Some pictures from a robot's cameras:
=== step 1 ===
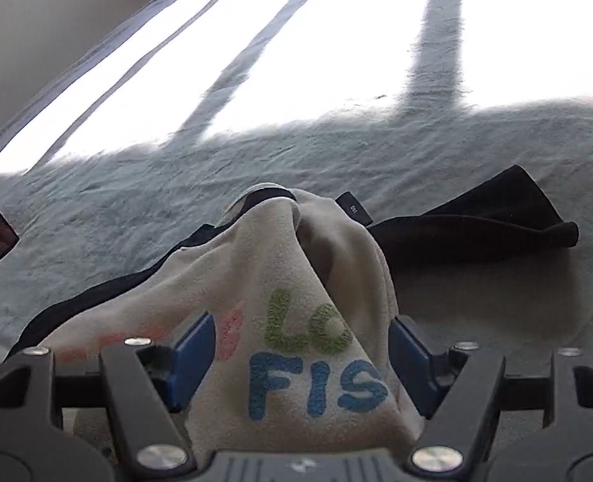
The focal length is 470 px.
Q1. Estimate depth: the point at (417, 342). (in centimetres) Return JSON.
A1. {"estimate_cm": 10.6}

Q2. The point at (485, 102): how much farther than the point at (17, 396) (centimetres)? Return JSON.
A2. {"estimate_cm": 28.3}

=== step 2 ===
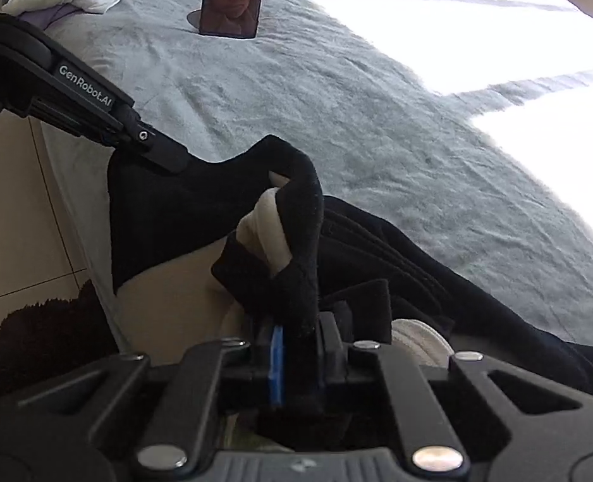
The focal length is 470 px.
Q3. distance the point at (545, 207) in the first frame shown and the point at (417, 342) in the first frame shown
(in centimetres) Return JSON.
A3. {"estimate_cm": 18.7}

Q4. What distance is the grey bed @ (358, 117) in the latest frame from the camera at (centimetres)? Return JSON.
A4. {"estimate_cm": 45.1}

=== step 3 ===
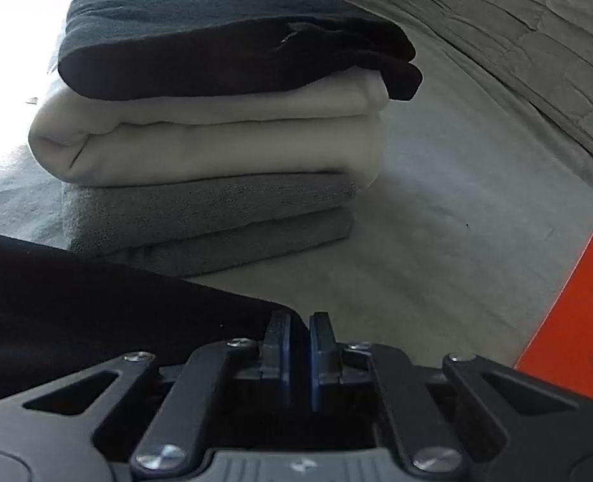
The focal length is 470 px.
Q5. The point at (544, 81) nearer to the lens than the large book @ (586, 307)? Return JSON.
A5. {"estimate": false}

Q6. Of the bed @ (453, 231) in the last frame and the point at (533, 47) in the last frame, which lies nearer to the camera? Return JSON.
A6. {"estimate": "bed @ (453, 231) in the last frame"}

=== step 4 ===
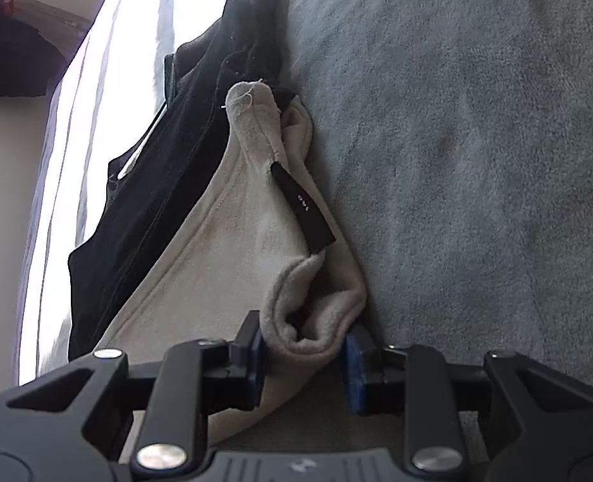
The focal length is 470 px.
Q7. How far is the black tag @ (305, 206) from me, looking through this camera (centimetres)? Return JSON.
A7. {"estimate_cm": 15.0}

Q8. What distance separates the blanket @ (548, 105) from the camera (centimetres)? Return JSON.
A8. {"estimate_cm": 11.0}

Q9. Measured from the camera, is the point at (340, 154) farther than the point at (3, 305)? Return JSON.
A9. {"estimate": false}

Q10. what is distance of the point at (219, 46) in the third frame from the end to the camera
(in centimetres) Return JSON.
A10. {"estimate_cm": 50.2}

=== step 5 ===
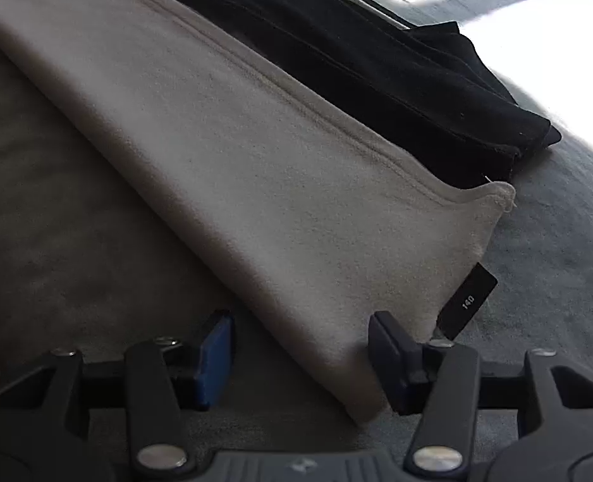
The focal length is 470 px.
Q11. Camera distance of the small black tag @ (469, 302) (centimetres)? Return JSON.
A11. {"estimate_cm": 17.3}

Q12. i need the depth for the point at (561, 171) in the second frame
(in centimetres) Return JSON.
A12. {"estimate_cm": 47.5}

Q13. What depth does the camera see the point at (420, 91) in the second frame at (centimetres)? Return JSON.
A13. {"estimate_cm": 52.3}

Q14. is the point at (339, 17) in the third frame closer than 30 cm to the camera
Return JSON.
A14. {"estimate": true}

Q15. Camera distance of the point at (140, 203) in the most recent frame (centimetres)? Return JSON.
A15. {"estimate_cm": 18.1}

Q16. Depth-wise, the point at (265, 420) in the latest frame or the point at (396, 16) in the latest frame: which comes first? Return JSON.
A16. {"estimate": "point at (265, 420) in the latest frame"}

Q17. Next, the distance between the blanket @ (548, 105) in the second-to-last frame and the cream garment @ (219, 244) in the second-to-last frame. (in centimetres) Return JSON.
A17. {"estimate_cm": 14.2}

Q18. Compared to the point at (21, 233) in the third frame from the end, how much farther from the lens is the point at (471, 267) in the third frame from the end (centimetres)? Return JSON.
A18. {"estimate_cm": 3.4}

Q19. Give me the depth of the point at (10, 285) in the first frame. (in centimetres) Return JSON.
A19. {"estimate_cm": 45.5}

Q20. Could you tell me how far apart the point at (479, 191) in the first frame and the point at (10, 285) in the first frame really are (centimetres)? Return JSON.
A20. {"estimate_cm": 47.6}

